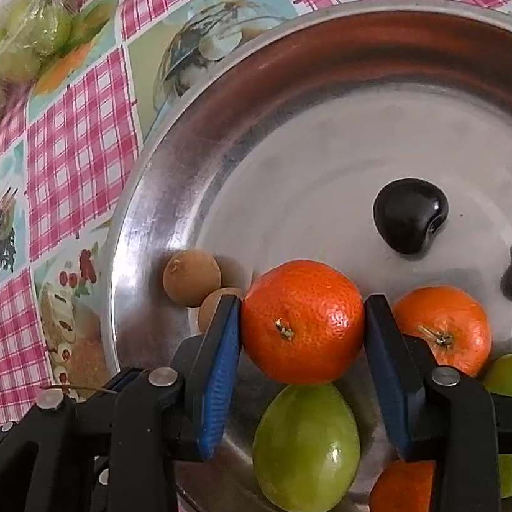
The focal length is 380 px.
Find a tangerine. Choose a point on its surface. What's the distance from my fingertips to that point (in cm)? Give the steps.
Where the fingertips would meet: at (302, 312), depth ≈ 12.9 cm
Tangerine: at (302, 312), depth ≈ 10.6 cm
Ahead = object depth − fingertip depth = 10.6 − 12.9 = -2.3 cm
Right of the fingertips ≈ 0.0 cm
Down from the fingertips ≈ -0.7 cm
Straight-line distance = √(ahead² + right² + down²) = √((-2.3)² + 0.0² + (-0.7)²) = 2.4 cm
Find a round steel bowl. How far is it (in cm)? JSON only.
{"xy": [268, 166], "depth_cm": 17.5}
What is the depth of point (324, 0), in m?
0.19
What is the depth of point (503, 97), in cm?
13.8
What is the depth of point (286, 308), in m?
0.11
